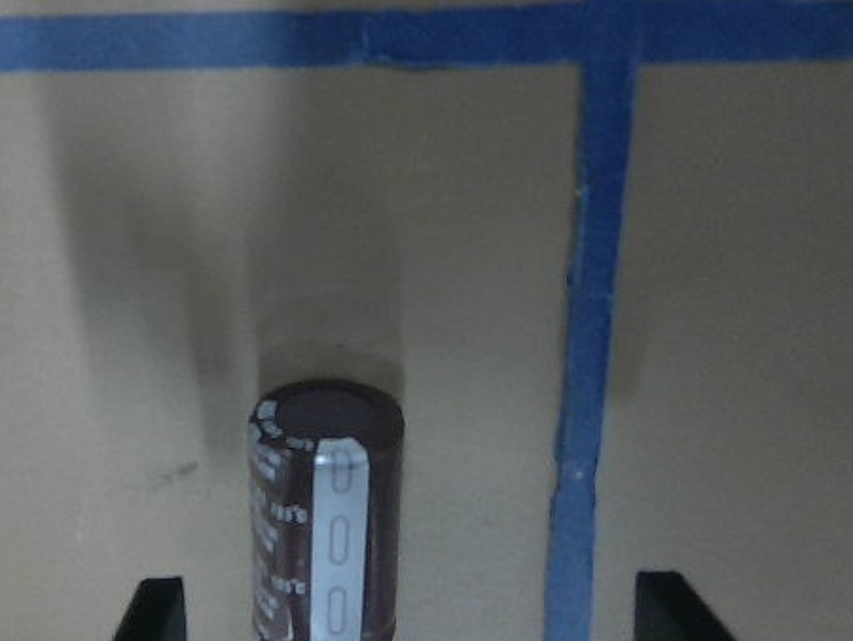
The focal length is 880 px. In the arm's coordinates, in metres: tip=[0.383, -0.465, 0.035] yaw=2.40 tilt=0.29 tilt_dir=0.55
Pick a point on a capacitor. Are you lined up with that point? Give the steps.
Capacitor: at (325, 437)
Spot straight below the gripper: (405, 569)
Error right in the image ~ -0.015 m
Error up in the image ~ 0.031 m
Image right, in the arm's axes = (cos(yaw), sin(yaw)) = (cos(2.40), sin(2.40)) = (-0.737, 0.675)
Image up, in the arm's axes = (-sin(yaw), cos(yaw)) = (-0.675, -0.737)
Move = error right * image right + error up * image up = -0.015 * (-0.737, 0.675) + 0.031 * (-0.675, -0.737) = (-0.010, -0.033) m
New position = tip + move = (0.383, -0.465) + (-0.010, -0.033) = (0.373, -0.498) m
Length of the move = sqrt((-0.010)**2 + (-0.033)**2) = 0.034 m
Lined up (within 0.02 m)? 0.034 >= 0.02, so no
